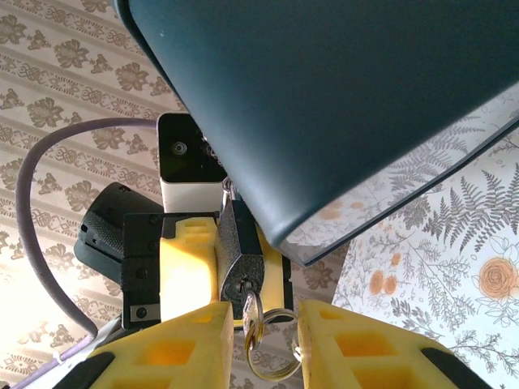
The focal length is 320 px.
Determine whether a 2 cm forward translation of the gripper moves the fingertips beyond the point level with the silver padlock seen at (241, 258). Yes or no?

Yes.

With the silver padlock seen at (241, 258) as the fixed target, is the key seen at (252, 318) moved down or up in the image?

Up.

